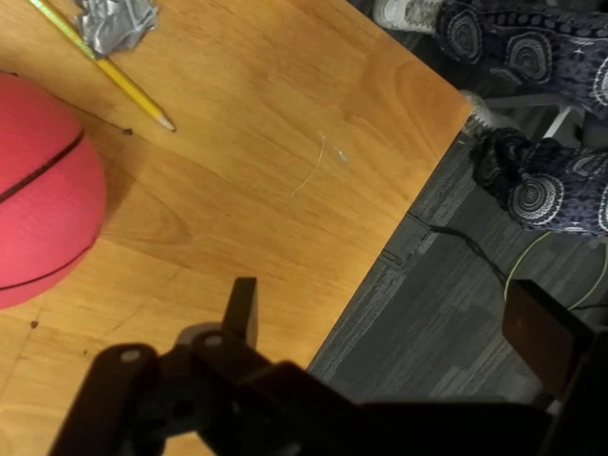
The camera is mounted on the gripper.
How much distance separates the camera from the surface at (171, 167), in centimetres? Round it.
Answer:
It's roughly 32 centimetres from the lens.
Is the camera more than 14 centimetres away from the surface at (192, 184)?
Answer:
Yes.
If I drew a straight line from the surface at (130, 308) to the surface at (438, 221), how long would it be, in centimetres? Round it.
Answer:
Around 127 centimetres, point to point.
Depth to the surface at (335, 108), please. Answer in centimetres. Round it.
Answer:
I'd estimate 34 centimetres.
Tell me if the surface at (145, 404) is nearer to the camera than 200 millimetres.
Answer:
Yes.
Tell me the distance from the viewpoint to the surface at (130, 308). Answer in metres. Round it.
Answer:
The surface at (130, 308) sits about 0.35 metres away.
